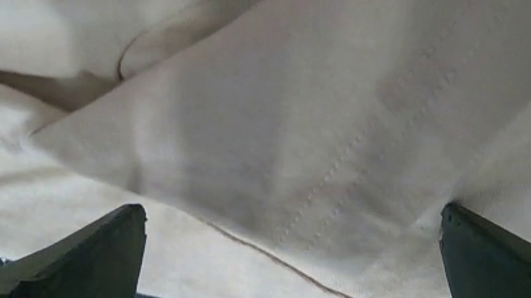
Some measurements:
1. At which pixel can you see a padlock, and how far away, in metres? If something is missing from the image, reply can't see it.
can't see it
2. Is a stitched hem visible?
yes
